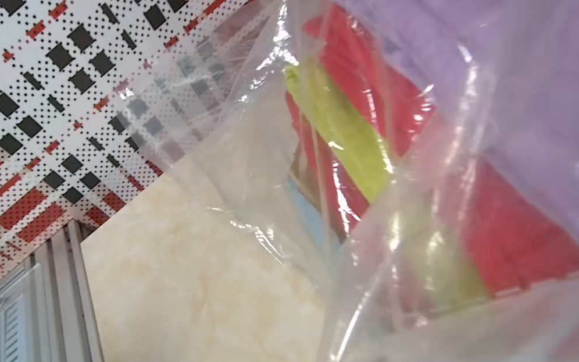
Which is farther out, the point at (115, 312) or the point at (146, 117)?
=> the point at (146, 117)
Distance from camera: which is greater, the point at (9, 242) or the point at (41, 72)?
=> the point at (9, 242)
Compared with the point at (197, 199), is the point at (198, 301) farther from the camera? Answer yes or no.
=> no
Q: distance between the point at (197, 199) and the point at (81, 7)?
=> about 233 millimetres
